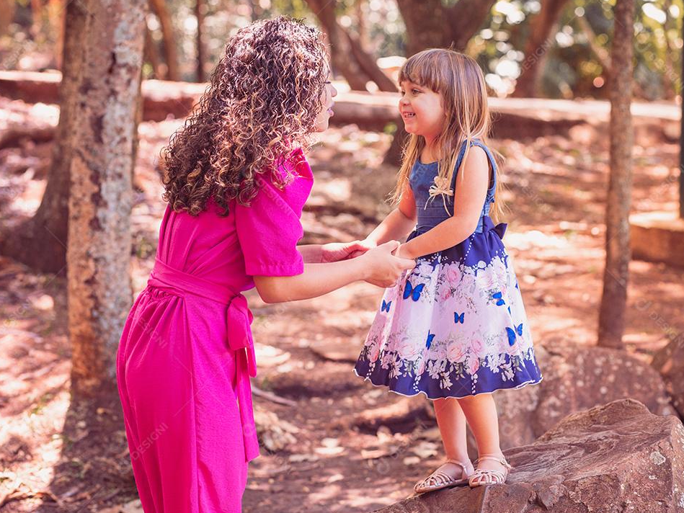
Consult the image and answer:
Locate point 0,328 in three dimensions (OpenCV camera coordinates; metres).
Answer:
(-2.16, 0.45, 5.14)

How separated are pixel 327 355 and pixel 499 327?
2.63 metres

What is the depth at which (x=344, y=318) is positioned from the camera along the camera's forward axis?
5.82 meters

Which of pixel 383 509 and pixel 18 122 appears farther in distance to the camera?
pixel 18 122

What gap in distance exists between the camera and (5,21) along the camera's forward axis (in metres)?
14.3

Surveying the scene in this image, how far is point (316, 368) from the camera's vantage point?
507cm

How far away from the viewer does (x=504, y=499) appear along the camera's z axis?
100 inches

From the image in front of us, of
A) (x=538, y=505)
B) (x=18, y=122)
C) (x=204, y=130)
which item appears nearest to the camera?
(x=204, y=130)

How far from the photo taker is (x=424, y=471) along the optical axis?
4027 millimetres

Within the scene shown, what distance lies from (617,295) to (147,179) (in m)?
4.41

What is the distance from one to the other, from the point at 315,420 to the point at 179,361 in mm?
2583

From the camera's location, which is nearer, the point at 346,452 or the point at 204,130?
the point at 204,130

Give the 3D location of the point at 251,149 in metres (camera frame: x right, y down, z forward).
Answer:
(-0.23, -0.27, 2.06)

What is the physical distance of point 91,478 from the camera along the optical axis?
3.76 m

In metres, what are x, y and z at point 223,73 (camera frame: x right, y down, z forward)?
(-0.31, -0.48, 2.15)

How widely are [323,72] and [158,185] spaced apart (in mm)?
5518

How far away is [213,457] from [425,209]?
1.10 meters

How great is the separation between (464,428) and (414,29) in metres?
5.81

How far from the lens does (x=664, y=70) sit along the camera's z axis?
12.6 m

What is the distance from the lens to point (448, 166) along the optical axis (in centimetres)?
263

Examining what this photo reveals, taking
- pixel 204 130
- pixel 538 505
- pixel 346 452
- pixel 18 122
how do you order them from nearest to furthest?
1. pixel 204 130
2. pixel 538 505
3. pixel 346 452
4. pixel 18 122

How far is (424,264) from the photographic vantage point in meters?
2.70

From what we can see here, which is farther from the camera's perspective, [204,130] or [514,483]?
[514,483]
